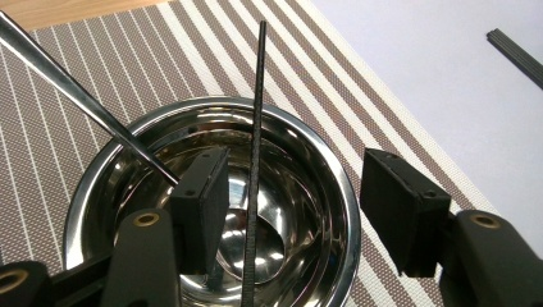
distance camera the silver rod at (77, 96)
Use a full sentence. The camera depth at the silver rod at (77, 96) is 12.9 centimeters.
distance camera the spot at (300, 136)
Tell me briefly. The camera depth at the spot at (300, 136) is 16.0 centimeters.
distance camera the spot at (526, 118)
Tell me briefly. The camera depth at the spot at (526, 118) is 26.3 centimeters.
